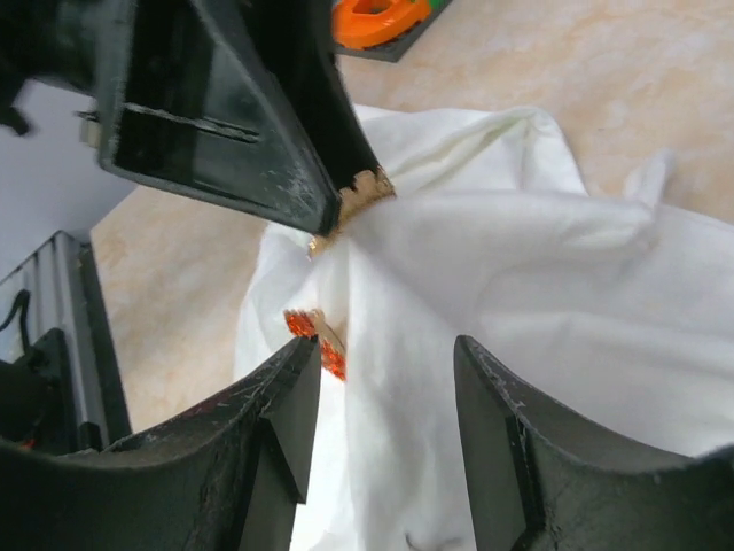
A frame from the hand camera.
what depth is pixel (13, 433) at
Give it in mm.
427 millimetres
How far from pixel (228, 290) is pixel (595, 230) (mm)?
300 millimetres
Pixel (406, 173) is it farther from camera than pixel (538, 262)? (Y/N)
Y
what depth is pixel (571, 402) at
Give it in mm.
238 millimetres
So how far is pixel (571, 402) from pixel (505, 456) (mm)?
178 millimetres
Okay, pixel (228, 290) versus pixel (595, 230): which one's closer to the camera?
pixel (595, 230)
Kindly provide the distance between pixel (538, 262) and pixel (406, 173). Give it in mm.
138 millimetres
